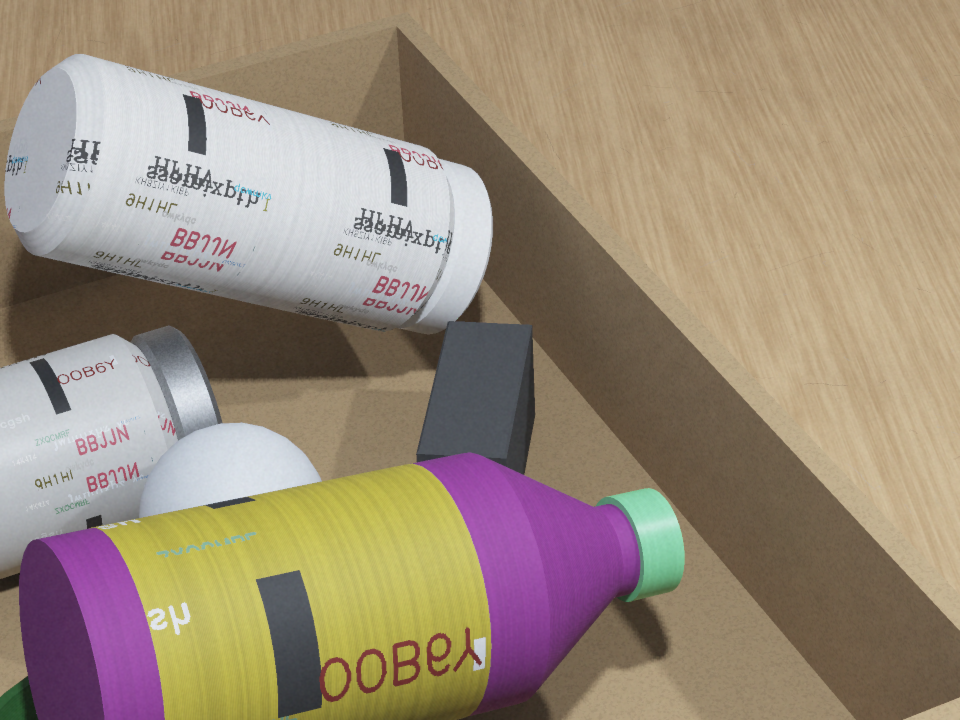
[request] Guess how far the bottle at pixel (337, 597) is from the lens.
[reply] 62.4 centimetres
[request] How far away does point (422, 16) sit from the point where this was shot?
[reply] 107.2 centimetres
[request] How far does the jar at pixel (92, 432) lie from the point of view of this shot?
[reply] 75.9 centimetres
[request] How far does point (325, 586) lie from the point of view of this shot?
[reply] 62.4 centimetres
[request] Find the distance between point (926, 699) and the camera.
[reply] 67.8 centimetres
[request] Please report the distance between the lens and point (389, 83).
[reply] 92.7 centimetres
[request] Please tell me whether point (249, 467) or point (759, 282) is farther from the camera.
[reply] point (759, 282)
